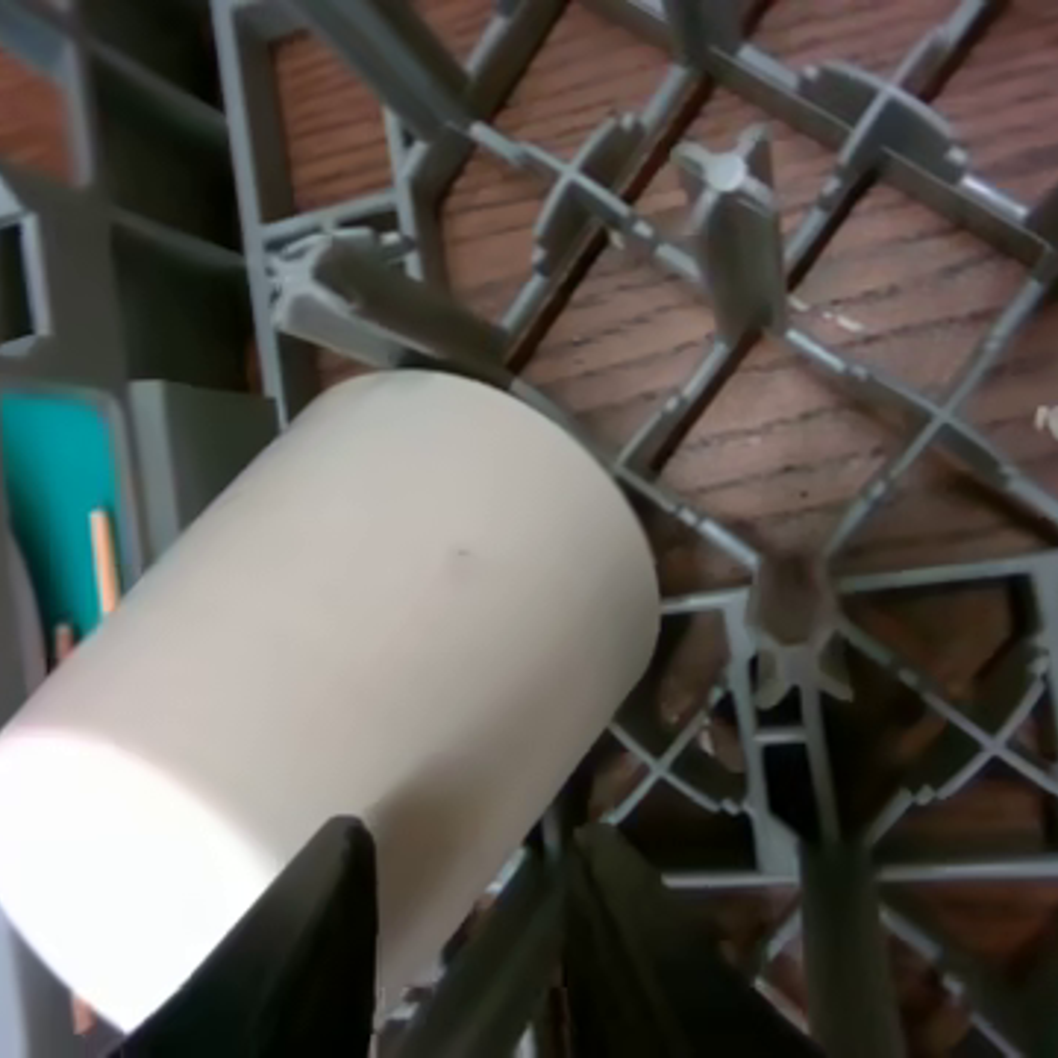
- Nudging the white cup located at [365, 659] so it sits further from the image's vertical centre line means moving it which way, right or left?
A. left
B. right
- A
- Would a small pan to the left move the white cup closer to the edge of the picture?
A. no
B. yes
- A
